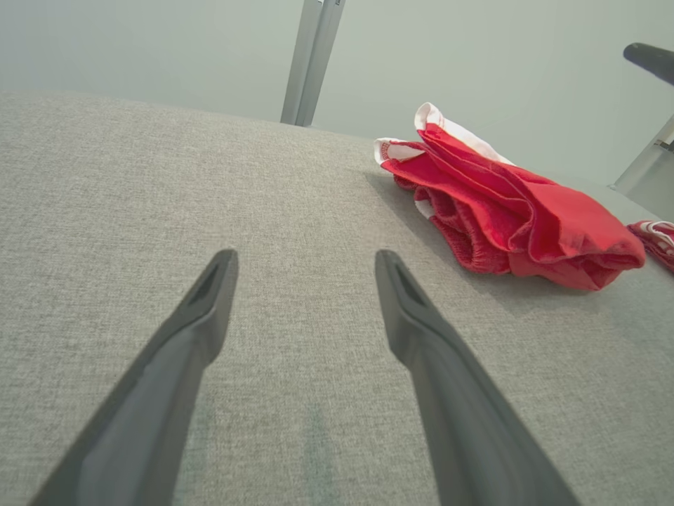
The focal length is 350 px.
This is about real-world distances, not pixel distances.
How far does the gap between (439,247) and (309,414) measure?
0.165 m

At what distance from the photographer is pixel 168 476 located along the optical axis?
6.1 centimetres

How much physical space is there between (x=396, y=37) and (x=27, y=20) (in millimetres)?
644

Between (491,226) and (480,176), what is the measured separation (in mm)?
41

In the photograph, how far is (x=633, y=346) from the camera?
10.19 inches

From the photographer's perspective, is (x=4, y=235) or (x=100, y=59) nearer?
(x=4, y=235)

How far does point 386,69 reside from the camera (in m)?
0.693

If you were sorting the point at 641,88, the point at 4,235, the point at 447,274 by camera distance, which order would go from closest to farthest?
1. the point at 4,235
2. the point at 447,274
3. the point at 641,88

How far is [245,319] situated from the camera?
0.556ft

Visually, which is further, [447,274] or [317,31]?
[317,31]

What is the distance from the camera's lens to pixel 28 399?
115 mm

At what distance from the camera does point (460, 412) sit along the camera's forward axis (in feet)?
0.215

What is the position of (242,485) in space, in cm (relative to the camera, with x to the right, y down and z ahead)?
(-3.5, 8.7, 12.5)

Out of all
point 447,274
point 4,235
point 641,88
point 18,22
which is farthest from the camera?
point 641,88

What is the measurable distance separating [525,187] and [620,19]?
834 mm

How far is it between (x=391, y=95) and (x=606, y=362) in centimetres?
64.6

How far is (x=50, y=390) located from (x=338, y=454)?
0.118 m

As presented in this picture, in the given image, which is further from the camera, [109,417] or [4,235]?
[4,235]

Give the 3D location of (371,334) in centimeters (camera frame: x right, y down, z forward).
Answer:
(1.8, 4.4, 18.8)

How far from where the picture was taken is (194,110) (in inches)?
13.40

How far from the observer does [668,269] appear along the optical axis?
0.378m

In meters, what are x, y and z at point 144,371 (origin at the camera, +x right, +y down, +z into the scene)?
(-0.038, 0.023, 0.063)

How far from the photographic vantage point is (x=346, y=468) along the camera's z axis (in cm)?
14.1
